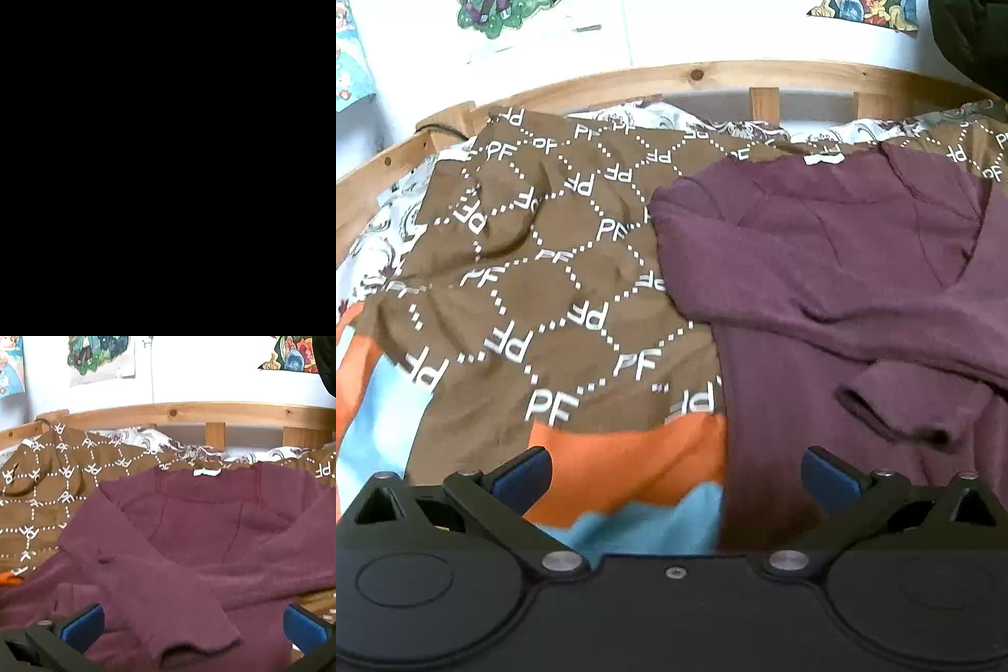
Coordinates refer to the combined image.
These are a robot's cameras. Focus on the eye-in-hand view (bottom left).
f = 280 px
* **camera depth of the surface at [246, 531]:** 40 cm
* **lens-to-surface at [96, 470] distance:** 61 cm
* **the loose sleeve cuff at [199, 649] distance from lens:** 21 cm
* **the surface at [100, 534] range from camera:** 43 cm
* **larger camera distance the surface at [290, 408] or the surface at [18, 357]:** the surface at [18, 357]
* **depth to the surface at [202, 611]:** 25 cm
